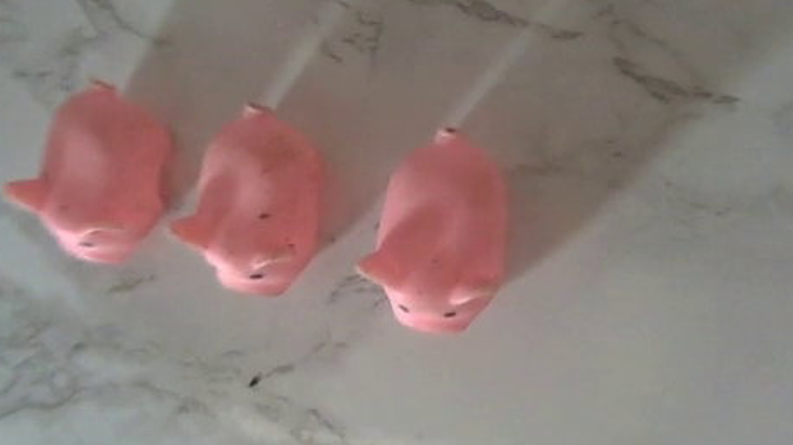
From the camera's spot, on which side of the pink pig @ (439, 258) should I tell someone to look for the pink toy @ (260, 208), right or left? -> Left
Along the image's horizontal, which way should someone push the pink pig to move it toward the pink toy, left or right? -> Left
